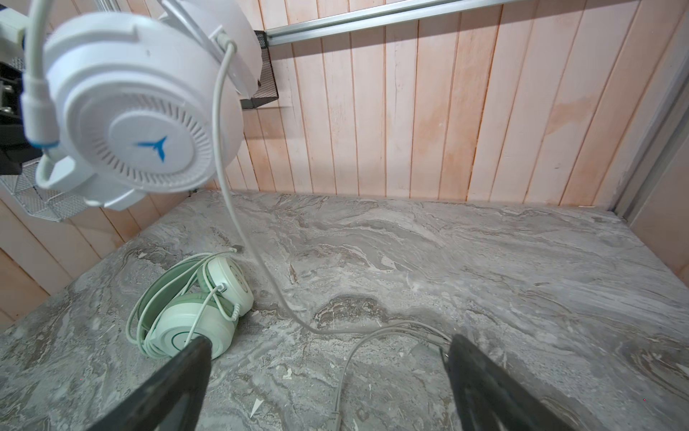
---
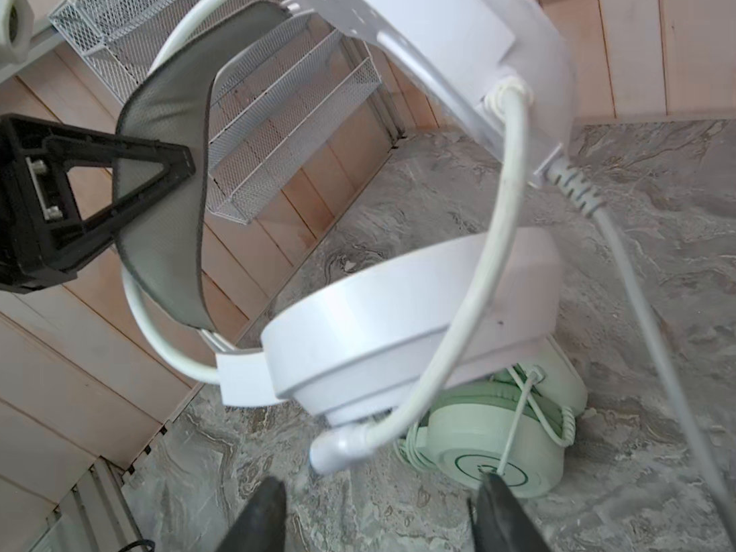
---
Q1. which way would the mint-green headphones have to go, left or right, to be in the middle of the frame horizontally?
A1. left

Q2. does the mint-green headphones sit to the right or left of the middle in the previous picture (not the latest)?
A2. left

